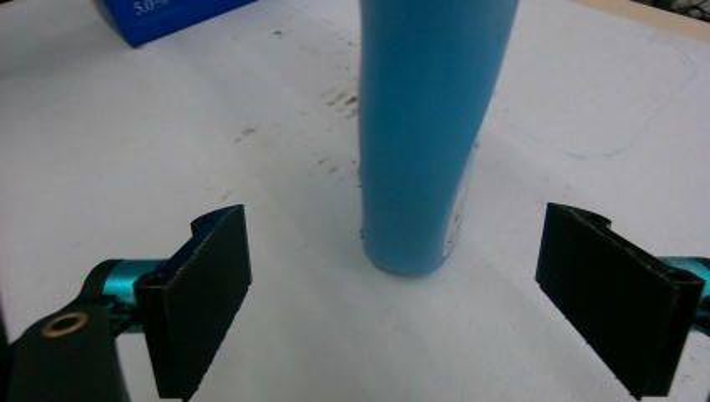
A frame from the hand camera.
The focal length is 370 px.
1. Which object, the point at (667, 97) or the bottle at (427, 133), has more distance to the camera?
The point at (667, 97)
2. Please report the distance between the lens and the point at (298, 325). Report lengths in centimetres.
17.3 cm
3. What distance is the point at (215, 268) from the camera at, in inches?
3.2 in
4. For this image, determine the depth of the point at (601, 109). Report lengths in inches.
9.8 in
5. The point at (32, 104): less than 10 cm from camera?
Nope
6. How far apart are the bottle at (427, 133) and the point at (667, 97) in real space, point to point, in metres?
0.242 m
